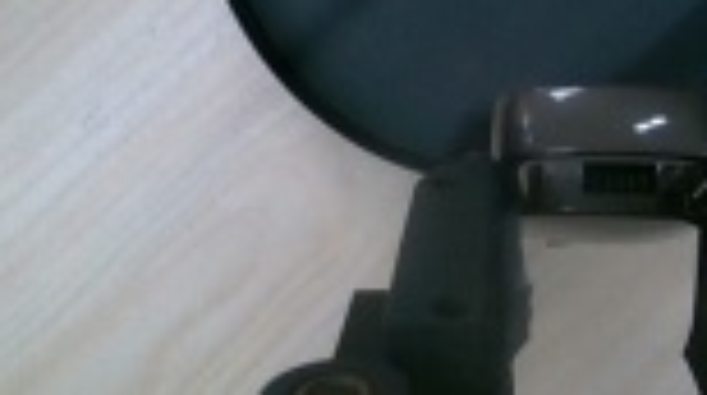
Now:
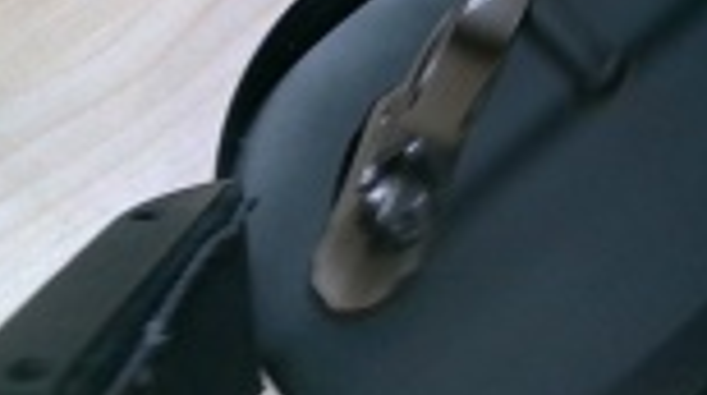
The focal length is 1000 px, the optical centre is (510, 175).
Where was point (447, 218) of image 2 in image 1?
out of view
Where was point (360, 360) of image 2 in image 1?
[373, 51]
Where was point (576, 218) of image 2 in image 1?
out of view
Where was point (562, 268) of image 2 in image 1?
out of view
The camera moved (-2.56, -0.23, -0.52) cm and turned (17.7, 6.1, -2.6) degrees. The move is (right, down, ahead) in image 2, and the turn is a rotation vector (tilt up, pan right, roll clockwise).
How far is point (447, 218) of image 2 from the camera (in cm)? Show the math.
In image 1: out of view, so can't triangulate
Depth ≈ 27.7 cm
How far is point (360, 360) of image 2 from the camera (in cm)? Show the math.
In image 1: (373, 51)
Lens distortion: small
Corrected for the turn = (373, 51) rotated by (-17.7, -6.1, 2.6) degrees = (259, 355)
Shift in x = 259 - 360 = -101 px
Pixels from centre = 259 - 510 = -251 px
Depth = (focal length * move right - pixels from centre * move ahead) / shift = (1000 * (-2.56) - (-251) * (-0.52)) / (-101) = (-2560 - 130.52) / (-101) = -2690.52 / (-101) = 26.6 cm
